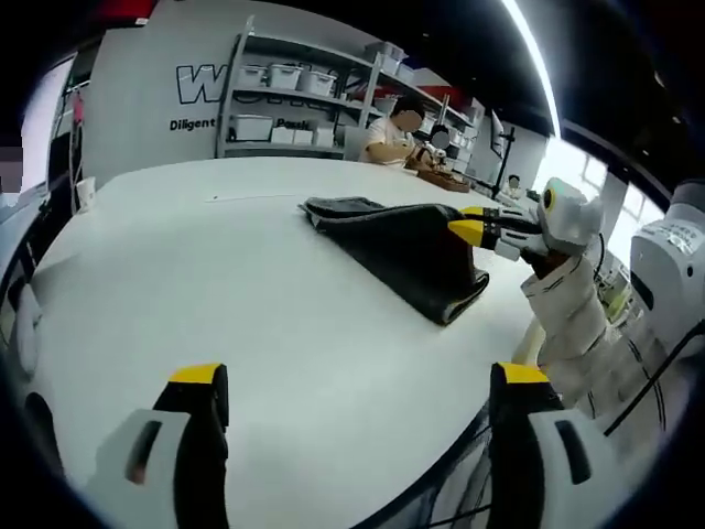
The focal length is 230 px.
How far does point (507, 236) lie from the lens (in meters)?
0.231

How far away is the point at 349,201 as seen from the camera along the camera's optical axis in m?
0.503

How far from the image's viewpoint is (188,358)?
15.5 cm

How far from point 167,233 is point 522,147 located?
6.718 m

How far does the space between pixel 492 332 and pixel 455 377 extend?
0.115 meters

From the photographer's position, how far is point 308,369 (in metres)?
0.187

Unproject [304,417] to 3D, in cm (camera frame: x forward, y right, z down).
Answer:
(14.8, -4.1, 11.8)

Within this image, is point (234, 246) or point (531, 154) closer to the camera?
point (234, 246)

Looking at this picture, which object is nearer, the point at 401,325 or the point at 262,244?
the point at 401,325

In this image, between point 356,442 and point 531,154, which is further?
point 531,154

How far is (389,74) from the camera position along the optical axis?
215.0 cm

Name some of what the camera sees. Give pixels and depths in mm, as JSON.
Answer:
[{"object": "seated person", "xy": [388, 138], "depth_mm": 1466}, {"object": "desk", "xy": [220, 276], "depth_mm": 257}, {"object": "folded towel", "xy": [402, 256], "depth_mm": 340}]

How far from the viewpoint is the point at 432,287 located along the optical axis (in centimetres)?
30.1

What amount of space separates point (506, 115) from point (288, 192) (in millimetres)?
6358

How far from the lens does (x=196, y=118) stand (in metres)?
1.675

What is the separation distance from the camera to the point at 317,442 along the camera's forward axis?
132 millimetres

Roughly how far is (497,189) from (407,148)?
3.439 feet

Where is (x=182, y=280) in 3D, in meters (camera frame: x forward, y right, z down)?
(0.229, -0.217, 0.021)
